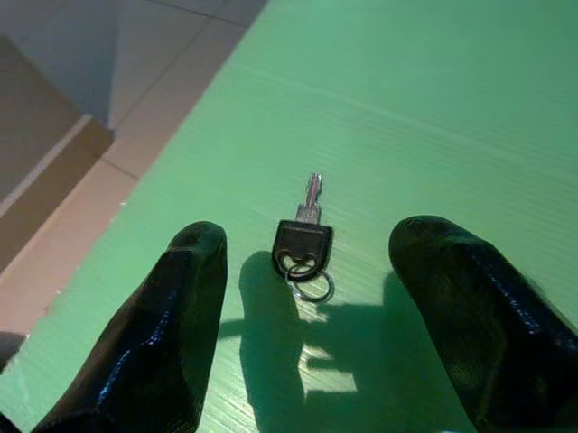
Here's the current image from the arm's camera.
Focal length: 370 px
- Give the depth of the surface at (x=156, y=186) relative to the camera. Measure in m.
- approx. 0.147 m
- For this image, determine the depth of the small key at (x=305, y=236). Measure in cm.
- approx. 12.4 cm
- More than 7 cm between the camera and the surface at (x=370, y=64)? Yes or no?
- yes
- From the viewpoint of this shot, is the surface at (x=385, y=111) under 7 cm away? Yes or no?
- no
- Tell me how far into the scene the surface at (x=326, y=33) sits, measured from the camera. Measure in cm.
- approx. 16.8 cm
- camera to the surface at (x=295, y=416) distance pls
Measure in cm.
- approx. 10.7 cm
